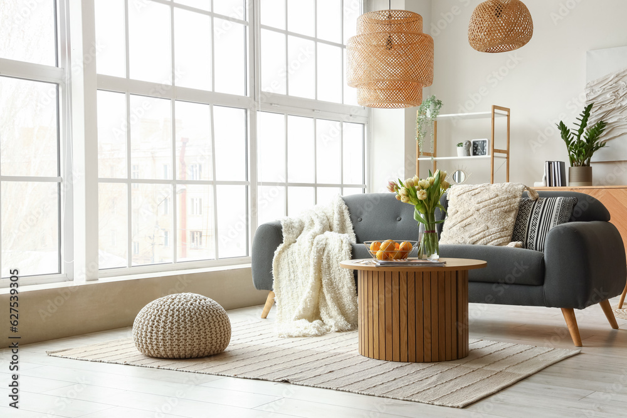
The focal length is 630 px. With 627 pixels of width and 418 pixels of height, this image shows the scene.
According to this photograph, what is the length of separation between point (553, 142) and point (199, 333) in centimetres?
437

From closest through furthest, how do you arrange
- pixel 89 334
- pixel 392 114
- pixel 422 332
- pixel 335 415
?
pixel 335 415, pixel 422 332, pixel 89 334, pixel 392 114

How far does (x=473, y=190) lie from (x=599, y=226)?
0.87m

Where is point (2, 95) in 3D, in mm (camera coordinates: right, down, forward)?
(-1801, -658, 3662)

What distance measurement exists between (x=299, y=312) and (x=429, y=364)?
1.20 m

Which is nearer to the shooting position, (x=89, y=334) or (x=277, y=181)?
(x=89, y=334)

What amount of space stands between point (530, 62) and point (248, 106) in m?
2.94

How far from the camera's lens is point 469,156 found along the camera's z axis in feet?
20.7

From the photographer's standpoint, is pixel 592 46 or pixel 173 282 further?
pixel 592 46

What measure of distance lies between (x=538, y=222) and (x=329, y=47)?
119 inches

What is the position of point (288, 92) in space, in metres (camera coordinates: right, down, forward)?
(-0.22, -1.03, 5.59)

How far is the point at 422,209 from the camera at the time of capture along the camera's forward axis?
322 cm

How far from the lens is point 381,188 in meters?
6.55

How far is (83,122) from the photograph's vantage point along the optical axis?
3904mm

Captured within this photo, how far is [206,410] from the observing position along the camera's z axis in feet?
7.24

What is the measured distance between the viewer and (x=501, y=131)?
21.0ft

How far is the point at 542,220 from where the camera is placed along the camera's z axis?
391 centimetres

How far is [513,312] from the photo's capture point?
4449 mm

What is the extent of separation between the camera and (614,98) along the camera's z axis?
18.7 feet

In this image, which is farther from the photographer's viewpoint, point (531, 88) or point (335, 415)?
point (531, 88)

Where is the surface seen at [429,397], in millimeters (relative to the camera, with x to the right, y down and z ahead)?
(423, 686, 2297)

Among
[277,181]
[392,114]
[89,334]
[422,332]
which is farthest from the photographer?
[392,114]

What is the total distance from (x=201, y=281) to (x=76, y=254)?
901mm
